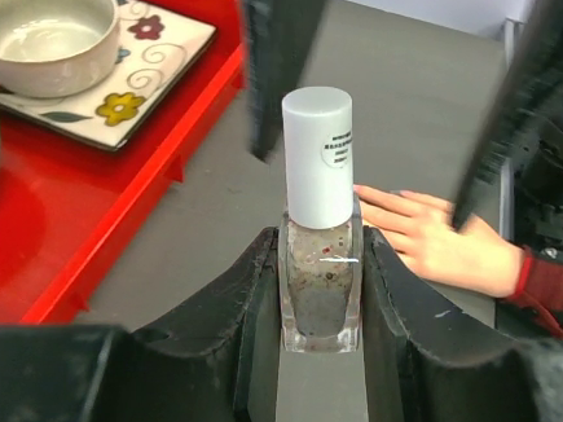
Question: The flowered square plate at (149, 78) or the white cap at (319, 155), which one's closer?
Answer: The white cap

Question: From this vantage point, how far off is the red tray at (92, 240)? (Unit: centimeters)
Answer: 38.3 cm

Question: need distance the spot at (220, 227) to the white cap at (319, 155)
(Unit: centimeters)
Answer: 38.4 cm

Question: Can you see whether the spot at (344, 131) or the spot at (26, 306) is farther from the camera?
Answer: The spot at (26, 306)

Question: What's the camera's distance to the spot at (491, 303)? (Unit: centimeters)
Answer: 45.9 cm

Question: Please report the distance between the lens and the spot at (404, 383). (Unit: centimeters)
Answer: 6.2 cm

